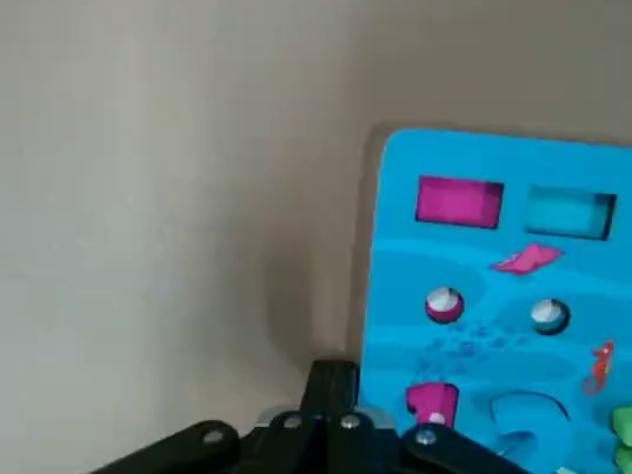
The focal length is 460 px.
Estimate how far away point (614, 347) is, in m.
0.142
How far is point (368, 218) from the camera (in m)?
0.144
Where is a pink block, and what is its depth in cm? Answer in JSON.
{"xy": [447, 201], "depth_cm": 13.6}
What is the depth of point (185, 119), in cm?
14.2
